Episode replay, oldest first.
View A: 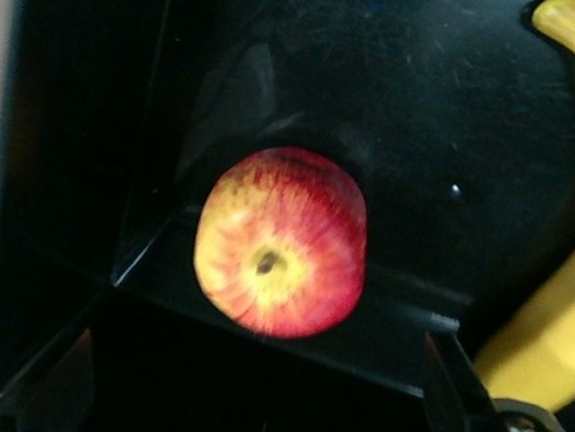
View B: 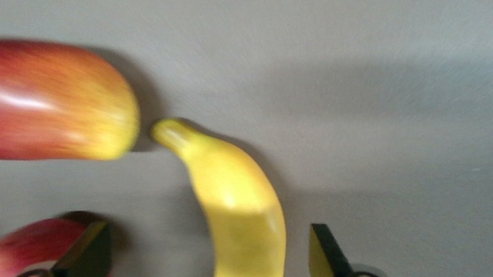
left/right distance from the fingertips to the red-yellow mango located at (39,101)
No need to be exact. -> Left by 78mm
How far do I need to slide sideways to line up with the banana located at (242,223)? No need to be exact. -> Right by 16mm
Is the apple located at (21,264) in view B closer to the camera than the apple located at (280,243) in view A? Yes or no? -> Yes
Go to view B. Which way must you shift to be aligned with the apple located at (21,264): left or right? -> Left
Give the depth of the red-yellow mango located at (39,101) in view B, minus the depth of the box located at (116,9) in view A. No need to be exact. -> -59mm
